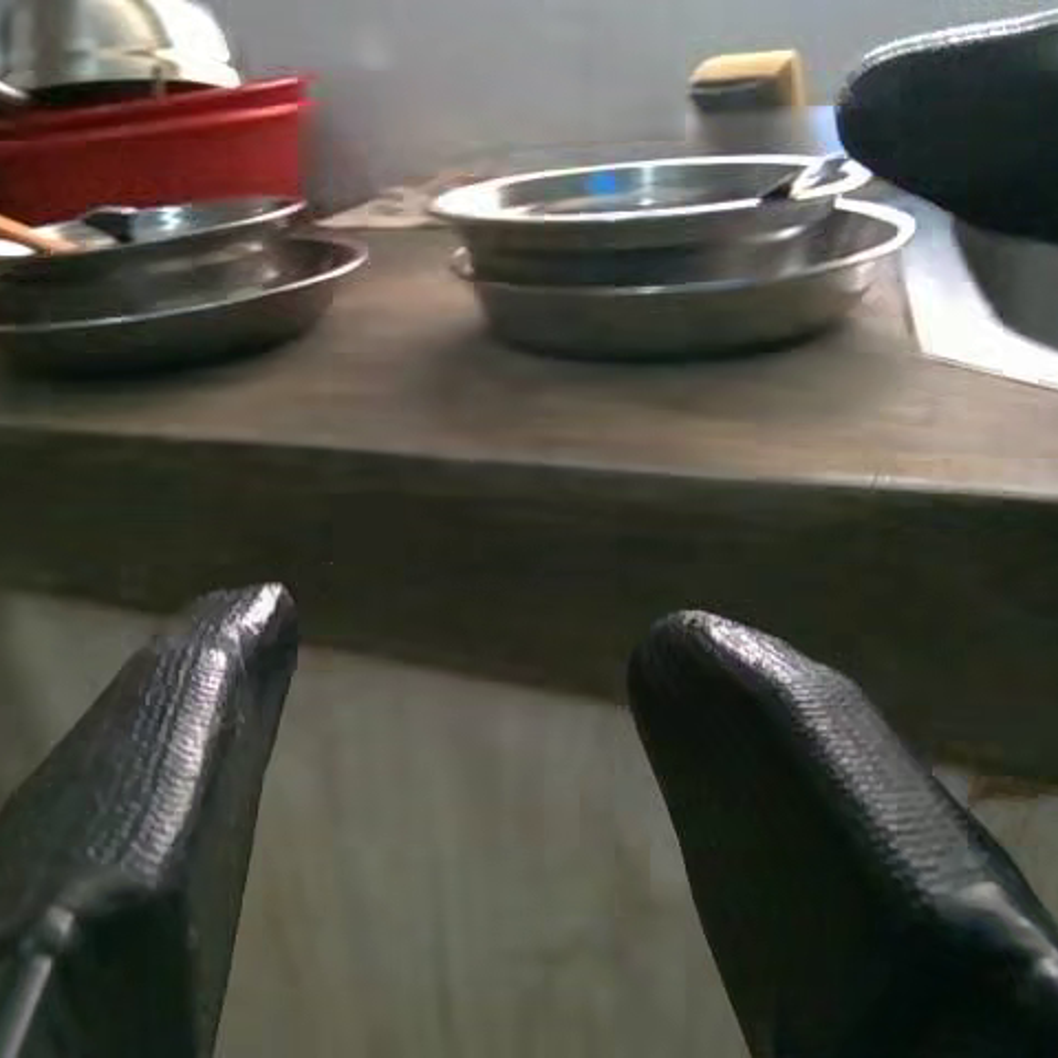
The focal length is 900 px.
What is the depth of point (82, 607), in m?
0.360
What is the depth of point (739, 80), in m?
0.559
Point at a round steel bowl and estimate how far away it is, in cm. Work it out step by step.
Location: (708, 309)
Opposite edges: (487, 316), (881, 266)
Size in pixels = √((881 − 487)² + (316 − 266)²) = 397 px
Physical size ≈ 13.6 cm
Distance from the camera = focal length × physical size ÷ size in pixels = 900 × 13.6 ÷ 397 = 30.8 cm
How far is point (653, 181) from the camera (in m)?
0.395
